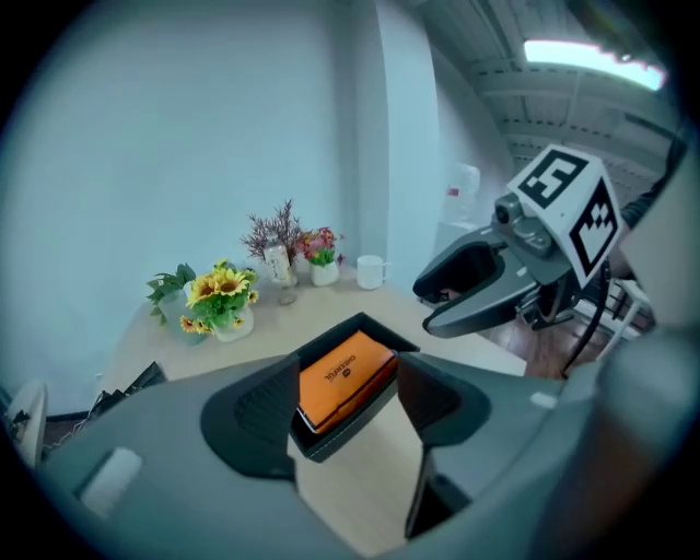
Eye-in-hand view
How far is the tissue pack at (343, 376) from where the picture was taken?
It's 20.7 cm away.

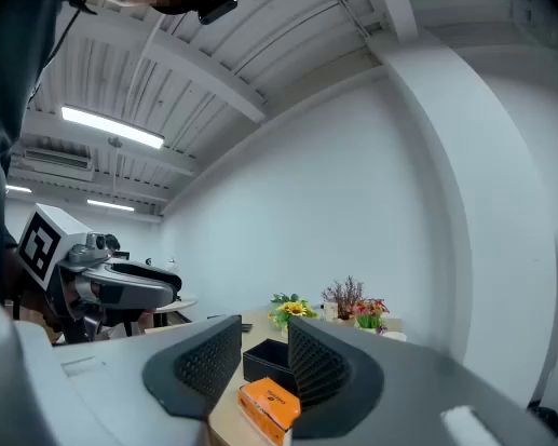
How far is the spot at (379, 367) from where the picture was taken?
It's 4.2 cm away.

